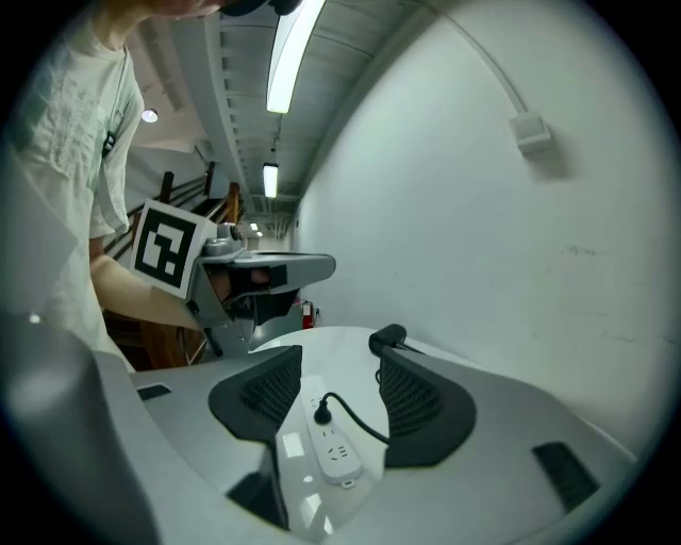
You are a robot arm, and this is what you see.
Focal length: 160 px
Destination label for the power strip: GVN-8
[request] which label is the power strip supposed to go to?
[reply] The power strip should go to GVN-8.
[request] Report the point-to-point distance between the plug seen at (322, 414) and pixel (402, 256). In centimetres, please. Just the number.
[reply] 57.5
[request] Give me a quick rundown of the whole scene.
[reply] A gripper's two dark-padded jaws are open over a white table with a white power strip that has a black plug in it. On the left, a person in a light shirt holds another gripper with a black and white square marker on it. Behind them is a long indoor space with a white wall on the right and strip lights along the ceiling.
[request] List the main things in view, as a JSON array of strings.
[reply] ["power strip", "black plug with cord", "white round table", "gripper jaws", "second hand-held gripper", "black and white marker", "person in light shirt", "ceiling lights", "white wall", "wall-mounted box", "fire extinguisher"]
